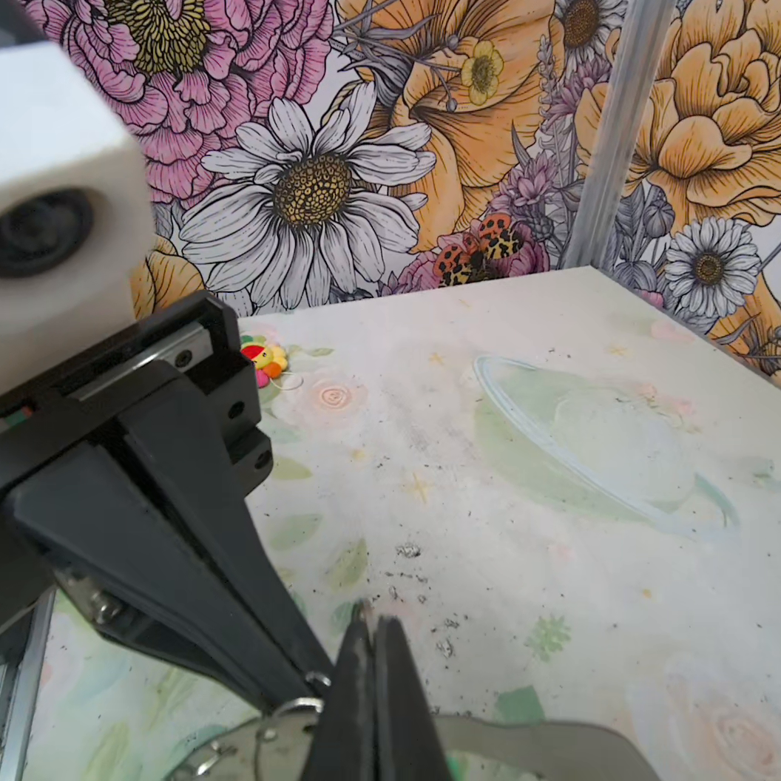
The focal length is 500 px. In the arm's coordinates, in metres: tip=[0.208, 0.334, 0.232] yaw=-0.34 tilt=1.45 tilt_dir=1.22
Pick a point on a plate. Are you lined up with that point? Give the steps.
Plate: at (532, 739)
Spot straight below the gripper: below the picture
Offset right in the picture ~ 0.091 m
Offset up in the picture ~ 0.072 m
Picture right, in the arm's axes = (cos(yaw), sin(yaw)) = (cos(-0.34), sin(-0.34)) = (0.943, -0.333)
Picture up, in the arm's axes = (-sin(yaw), cos(yaw)) = (0.333, 0.943)
Move = offset right * picture right + offset up * picture up = 0.091 * (0.943, -0.333) + 0.072 * (0.333, 0.943) = (0.110, 0.038) m
New position = tip + move = (0.208, 0.334) + (0.110, 0.038) = (0.318, 0.372) m
Distance to move = sqrt(0.110**2 + 0.038**2) = 0.116 m
Lined up (within 0.02 m)? 0.116 >= 0.02, so no
